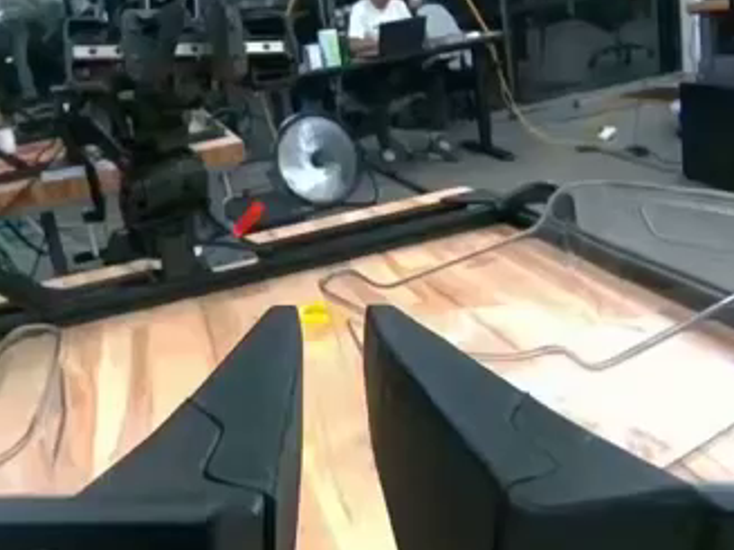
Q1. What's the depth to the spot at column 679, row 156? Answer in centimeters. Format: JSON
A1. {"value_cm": 402}

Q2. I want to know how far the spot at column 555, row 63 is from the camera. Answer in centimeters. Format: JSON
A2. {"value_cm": 507}

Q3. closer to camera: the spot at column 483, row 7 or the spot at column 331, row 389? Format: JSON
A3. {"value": "spot at column 331, row 389"}

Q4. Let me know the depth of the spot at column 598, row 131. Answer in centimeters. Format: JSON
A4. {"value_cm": 461}

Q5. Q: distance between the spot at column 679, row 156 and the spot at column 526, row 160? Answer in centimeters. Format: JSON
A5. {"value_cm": 78}

